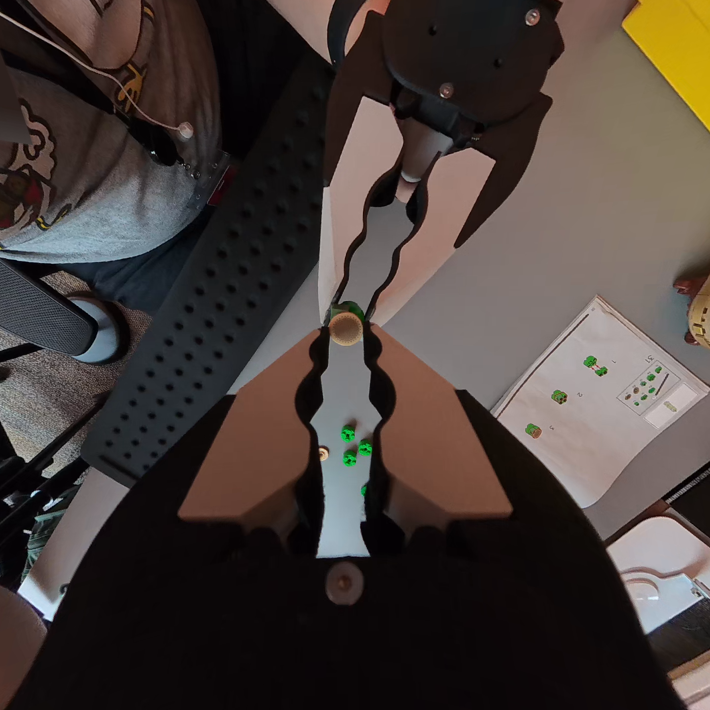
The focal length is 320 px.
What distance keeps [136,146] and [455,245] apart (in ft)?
0.975

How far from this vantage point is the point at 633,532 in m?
0.414

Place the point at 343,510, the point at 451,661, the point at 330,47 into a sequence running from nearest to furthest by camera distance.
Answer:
1. the point at 451,661
2. the point at 330,47
3. the point at 343,510

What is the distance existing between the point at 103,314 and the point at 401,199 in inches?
46.02

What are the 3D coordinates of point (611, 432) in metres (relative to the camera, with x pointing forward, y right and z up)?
(0.374, 0.293, -0.090)

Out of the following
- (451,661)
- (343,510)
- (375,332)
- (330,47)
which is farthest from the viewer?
(343,510)

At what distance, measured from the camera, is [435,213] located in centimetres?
15.1

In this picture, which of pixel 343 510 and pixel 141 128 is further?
pixel 343 510

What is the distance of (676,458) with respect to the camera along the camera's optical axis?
0.385 m

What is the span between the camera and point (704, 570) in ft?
1.411

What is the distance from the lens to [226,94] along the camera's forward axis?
37.1cm

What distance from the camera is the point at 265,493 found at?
2.63 inches

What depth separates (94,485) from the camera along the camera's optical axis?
40.1cm

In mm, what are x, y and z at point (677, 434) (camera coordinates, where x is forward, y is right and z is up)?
(375, 368, -91)

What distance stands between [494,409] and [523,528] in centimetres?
32.4

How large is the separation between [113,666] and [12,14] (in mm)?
317

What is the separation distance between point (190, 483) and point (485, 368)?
1.102 feet

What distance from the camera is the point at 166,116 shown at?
28.8 centimetres

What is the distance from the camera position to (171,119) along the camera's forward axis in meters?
0.294

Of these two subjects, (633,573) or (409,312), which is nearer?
(409,312)

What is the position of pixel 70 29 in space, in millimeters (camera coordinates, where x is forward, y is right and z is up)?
(210, -186, 212)

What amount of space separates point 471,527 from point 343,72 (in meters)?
0.177
